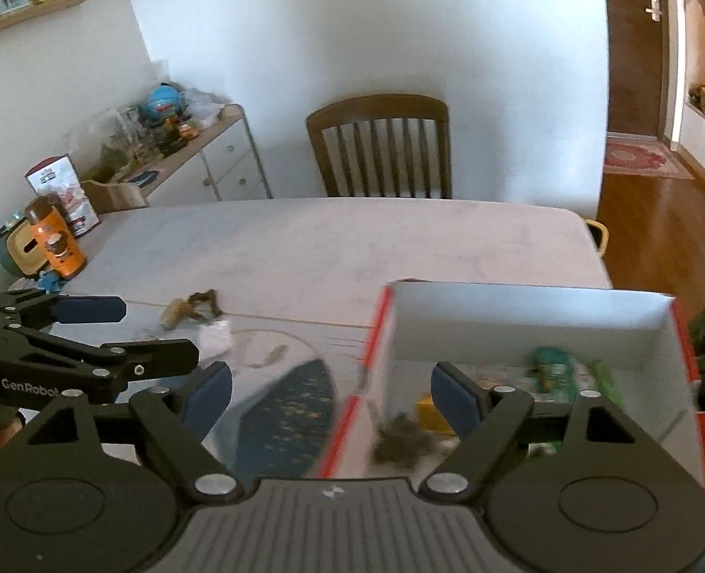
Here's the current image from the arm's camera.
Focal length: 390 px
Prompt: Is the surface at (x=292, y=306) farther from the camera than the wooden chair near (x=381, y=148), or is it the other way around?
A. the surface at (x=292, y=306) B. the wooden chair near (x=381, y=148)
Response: B. the wooden chair near (x=381, y=148)

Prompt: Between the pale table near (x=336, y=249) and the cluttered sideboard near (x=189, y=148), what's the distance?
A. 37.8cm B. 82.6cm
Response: B. 82.6cm

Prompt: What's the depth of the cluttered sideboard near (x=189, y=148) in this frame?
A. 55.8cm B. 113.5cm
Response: B. 113.5cm

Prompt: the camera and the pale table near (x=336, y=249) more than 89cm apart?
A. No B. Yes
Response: A. No

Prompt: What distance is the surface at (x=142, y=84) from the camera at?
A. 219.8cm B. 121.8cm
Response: B. 121.8cm

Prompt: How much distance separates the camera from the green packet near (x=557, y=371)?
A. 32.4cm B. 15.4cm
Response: A. 32.4cm

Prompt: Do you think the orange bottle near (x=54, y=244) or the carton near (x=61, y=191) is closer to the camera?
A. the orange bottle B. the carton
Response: A. the orange bottle

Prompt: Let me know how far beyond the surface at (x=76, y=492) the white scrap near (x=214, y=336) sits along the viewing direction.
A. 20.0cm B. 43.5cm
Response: B. 43.5cm

